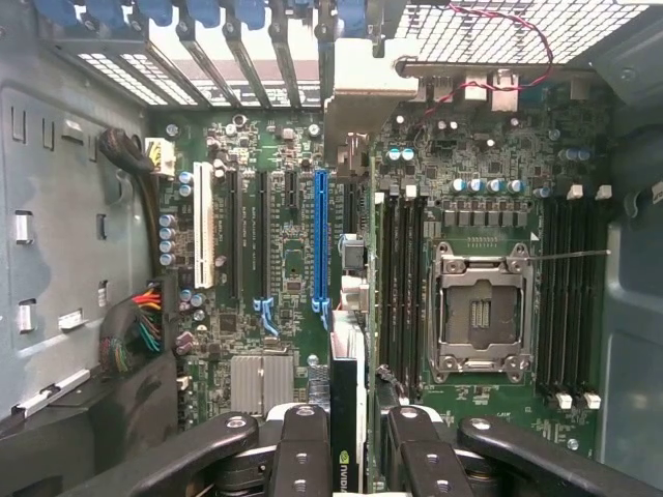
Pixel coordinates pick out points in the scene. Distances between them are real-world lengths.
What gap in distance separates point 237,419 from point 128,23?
0.564 ft

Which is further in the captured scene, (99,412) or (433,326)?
(433,326)

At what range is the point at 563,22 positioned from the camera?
192 millimetres

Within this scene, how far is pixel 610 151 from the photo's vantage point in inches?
11.24

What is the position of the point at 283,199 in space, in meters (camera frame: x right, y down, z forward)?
(-0.034, -0.038, 0.289)

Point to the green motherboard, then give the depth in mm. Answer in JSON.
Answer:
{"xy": [281, 260], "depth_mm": 292}

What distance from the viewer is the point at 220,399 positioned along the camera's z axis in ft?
0.97

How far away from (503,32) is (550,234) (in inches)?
5.80

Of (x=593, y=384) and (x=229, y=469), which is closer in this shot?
(x=229, y=469)

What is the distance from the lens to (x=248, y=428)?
96 millimetres

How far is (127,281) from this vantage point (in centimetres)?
26.1

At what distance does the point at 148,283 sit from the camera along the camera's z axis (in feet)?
0.89

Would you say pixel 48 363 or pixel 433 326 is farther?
pixel 433 326

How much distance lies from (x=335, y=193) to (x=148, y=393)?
173 mm

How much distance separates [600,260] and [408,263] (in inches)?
5.55

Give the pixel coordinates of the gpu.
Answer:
(347,398)

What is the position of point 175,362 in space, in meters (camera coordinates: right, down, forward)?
(-0.105, 0.074, 0.274)

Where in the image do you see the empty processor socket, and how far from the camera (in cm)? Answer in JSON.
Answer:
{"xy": [482, 304], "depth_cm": 29.3}

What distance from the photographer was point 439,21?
0.19 metres

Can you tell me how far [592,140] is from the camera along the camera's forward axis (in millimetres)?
287
